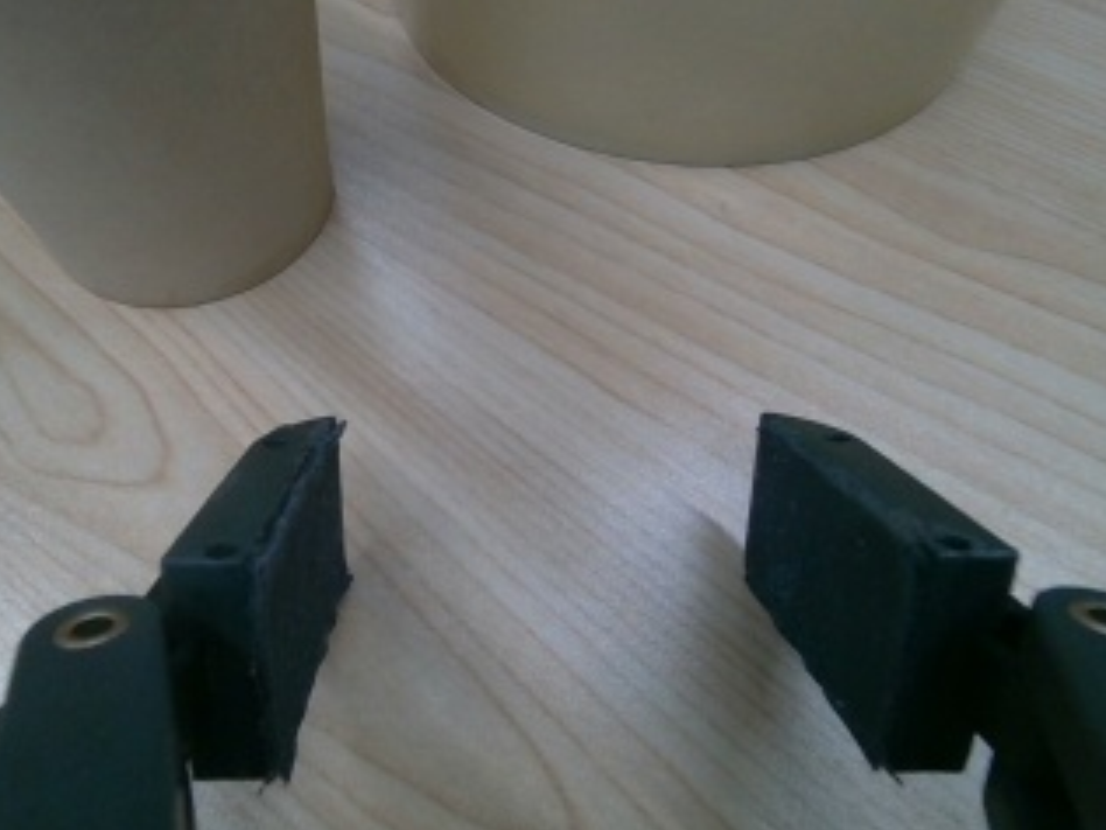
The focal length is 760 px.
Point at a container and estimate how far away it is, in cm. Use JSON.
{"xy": [694, 64], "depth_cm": 13.1}
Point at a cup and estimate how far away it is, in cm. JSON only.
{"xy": [117, 138], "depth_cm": 10.0}
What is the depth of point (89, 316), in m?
0.130
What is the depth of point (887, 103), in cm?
14.5
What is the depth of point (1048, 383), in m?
0.123
